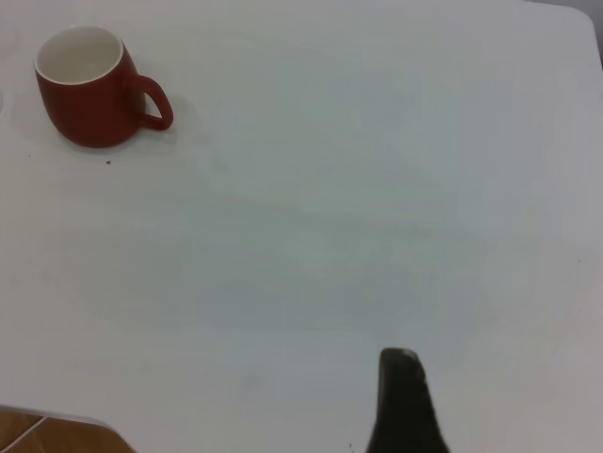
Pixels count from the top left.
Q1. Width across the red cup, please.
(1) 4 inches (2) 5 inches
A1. 1

